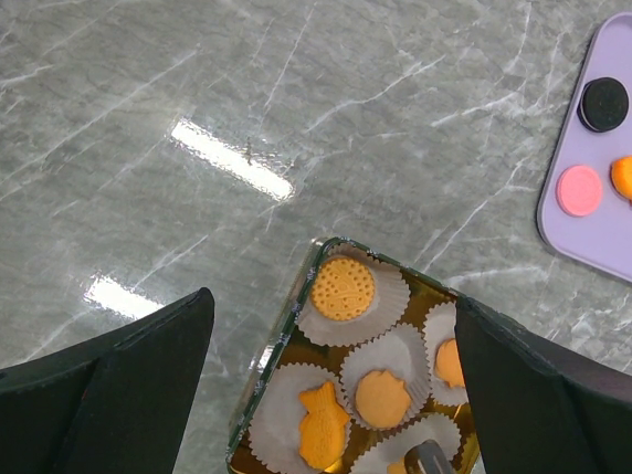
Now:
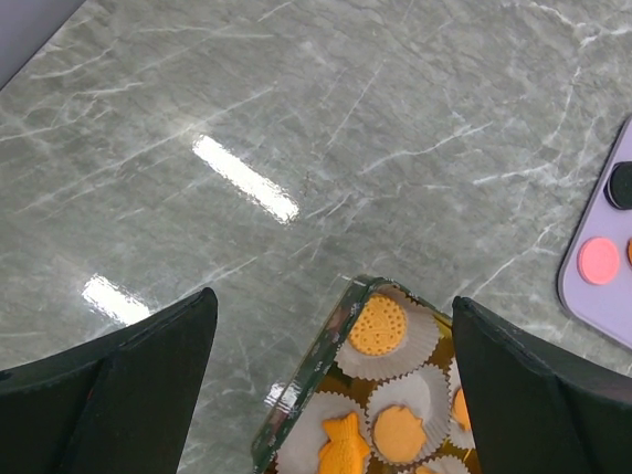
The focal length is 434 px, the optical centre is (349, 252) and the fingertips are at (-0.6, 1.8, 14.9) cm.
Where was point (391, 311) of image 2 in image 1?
[356, 272]
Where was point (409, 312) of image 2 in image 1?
[376, 271]
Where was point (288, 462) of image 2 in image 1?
[268, 439]
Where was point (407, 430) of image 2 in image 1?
[390, 394]
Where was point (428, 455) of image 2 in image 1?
[412, 417]
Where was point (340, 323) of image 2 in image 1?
[299, 290]
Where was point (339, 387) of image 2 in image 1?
[315, 358]
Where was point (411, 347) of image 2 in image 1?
[383, 308]
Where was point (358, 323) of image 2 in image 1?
[321, 288]
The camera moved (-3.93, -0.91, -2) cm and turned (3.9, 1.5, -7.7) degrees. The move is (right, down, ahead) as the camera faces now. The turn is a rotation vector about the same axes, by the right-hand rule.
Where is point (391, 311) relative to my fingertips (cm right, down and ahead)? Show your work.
In image 1: (356, 272)
Lens distortion: small
Corrected for the turn = (356, 272) rotated by (-3.9, -1.5, 7.7) degrees = (340, 302)
Disparity in x = 340 − 391 = -51 px
Pixels from centre = 340 − 349 = -9 px
Depth = (focal length × move right − pixels from centre × move ahead) ÷ disparity = (434 × (-3.93) − (-9) × (-2)) ÷ (-51) = (-1705.62 − 18) ÷ (-51) = -1723.62 ÷ (-51) = 33.8 cm
Right of the camera = (x − centre x) × depth ÷ focal length = (391 − 349) × 33.8 ÷ 434 = 3.3 cm
Down from the camera = (y − centre y) × depth ÷ focal length = (311 − 252) × 33.8 ÷ 434 = 4.6 cm
Offset = (right, down, depth) − fingertips = (3.3, 4.6, 33.8) − (-0.6, 1.8, 14.9) = (3.9, 2.8, 18.9) cm
If I closed now, would that point be between the fingertips? no
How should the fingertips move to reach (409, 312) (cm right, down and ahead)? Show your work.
In image 1: (376, 271)
Lens distortion: small
Corrected for the turn = (376, 271) rotated by (-3.9, -1.5, 7.7) degrees = (360, 303)
Disparity in x = 360 − 409 = -49 px
Pixels from centre = 360 − 349 = 11 px
Depth = (focal length × move right − pixels from centre × move ahead) ÷ disparity = (434 × (-3.93) − 11 × (-2)) ÷ (-49) = (-1705.62 − (-22)) ÷ (-49) = -1683.62 ÷ (-49) = 34.4 cm
Right of the camera = (x − centre x) × depth ÷ focal length = (409 − 349) × 34.4 ÷ 434 = 4.8 cm
Down from the camera = (y − centre y) × depth ÷ focal length = (312 − 252) × 34.4 ÷ 434 = 4.8 cm
Offset = (right, down, depth) − fingertips = (4.8, 4.8, 34.4) − (-0.6, 1.8, 14.9) = (5.4, 3.0, 19.5) cm
If I closed now, would that point be between the fingertips? no
